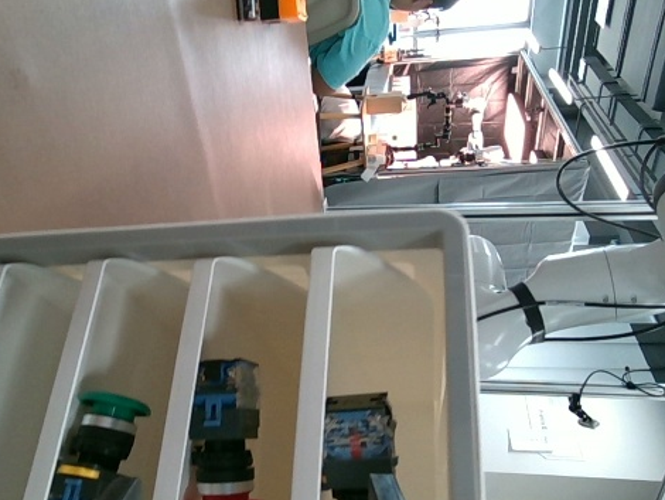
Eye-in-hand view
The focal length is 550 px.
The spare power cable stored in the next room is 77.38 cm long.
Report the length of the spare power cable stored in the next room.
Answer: The spare power cable is 77.38 cm long.
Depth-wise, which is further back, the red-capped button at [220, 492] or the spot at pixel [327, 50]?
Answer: The spot at pixel [327, 50] is farther.
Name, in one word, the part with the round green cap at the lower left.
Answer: Button
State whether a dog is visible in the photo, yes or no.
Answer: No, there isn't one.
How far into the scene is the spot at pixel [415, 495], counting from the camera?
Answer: Its depth is about 0.254 metres.
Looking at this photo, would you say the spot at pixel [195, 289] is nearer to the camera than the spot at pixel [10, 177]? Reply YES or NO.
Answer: YES.
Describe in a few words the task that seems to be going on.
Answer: Sorting electrical parts into compartments
